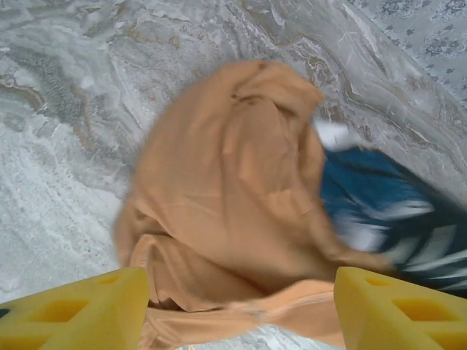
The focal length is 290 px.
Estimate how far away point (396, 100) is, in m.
0.478
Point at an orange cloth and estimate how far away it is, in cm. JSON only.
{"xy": [224, 222], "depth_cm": 30.8}
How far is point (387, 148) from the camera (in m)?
0.461
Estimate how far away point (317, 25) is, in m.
0.421
